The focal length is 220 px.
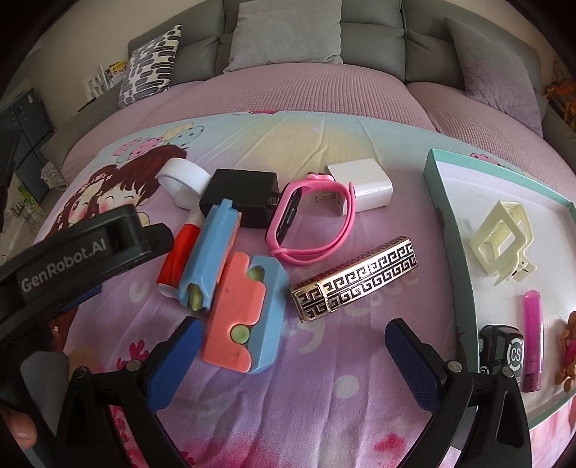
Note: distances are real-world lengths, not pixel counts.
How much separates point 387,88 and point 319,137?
0.343 m

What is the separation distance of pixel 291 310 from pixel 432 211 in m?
0.140

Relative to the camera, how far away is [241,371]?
98 millimetres

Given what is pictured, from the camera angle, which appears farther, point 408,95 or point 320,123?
point 408,95

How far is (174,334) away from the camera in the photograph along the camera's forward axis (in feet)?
0.285

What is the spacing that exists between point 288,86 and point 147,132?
0.300 m

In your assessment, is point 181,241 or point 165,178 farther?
point 165,178

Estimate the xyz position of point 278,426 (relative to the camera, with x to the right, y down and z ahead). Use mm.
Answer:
(-7, 93, 93)

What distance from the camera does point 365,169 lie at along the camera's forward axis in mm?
155

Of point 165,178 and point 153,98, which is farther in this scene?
point 153,98

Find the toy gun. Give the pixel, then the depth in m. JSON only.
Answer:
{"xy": [238, 288], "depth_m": 0.122}

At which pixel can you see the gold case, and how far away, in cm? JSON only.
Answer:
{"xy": [355, 277], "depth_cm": 11.8}

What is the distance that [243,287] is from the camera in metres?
0.122

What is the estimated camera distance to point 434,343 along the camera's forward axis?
0.106 metres

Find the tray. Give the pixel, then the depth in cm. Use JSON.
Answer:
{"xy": [443, 202], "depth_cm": 13.4}

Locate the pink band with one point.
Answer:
(310, 220)

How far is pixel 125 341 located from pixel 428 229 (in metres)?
0.246

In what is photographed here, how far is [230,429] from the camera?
0.092 meters

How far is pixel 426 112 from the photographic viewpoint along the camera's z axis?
0.365 metres

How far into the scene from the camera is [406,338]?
0.084 meters

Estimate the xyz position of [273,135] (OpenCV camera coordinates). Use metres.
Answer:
(-0.021, -0.137, 0.231)
